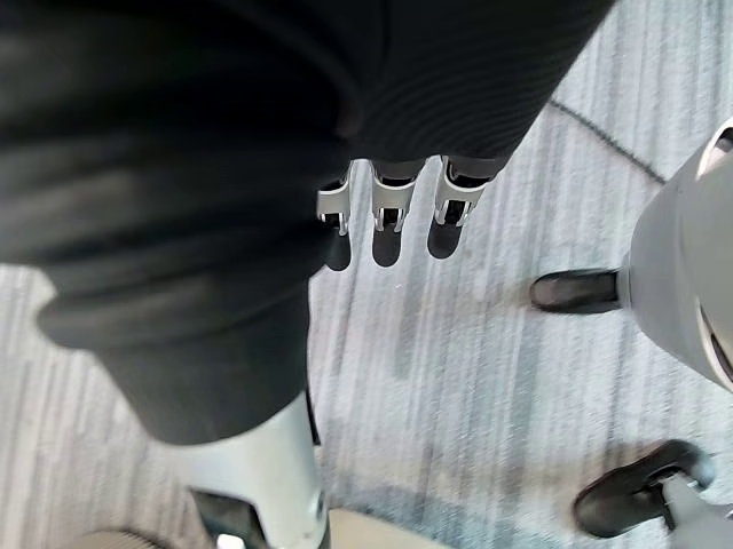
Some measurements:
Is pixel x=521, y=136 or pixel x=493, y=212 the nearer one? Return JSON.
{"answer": "pixel x=521, y=136"}
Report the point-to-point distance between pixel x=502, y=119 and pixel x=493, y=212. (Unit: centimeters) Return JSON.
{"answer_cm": 52.8}
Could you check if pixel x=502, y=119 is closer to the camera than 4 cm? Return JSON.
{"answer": false}
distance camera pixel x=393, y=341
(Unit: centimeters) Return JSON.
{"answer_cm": 60.0}
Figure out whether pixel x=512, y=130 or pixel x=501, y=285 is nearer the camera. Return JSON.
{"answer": "pixel x=512, y=130"}
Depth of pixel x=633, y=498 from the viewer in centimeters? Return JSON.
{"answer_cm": 44.4}
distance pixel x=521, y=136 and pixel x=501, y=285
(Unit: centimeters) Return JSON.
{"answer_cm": 49.3}
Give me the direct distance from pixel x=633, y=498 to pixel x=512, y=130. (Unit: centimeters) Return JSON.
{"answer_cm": 57.1}
